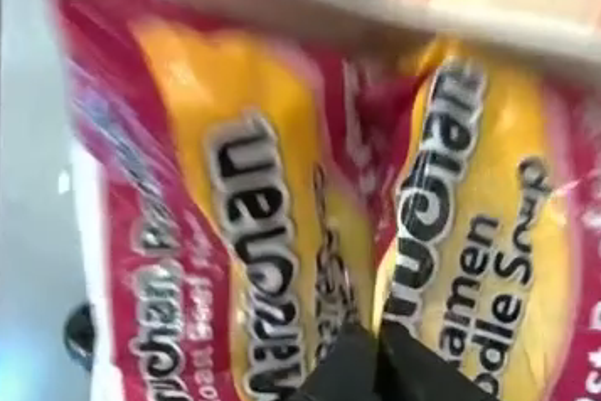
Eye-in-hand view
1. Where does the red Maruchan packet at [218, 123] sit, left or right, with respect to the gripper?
left
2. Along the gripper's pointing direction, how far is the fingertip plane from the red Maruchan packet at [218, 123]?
approximately 0.014 meters
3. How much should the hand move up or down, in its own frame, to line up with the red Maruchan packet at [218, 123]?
up by 0.043 meters
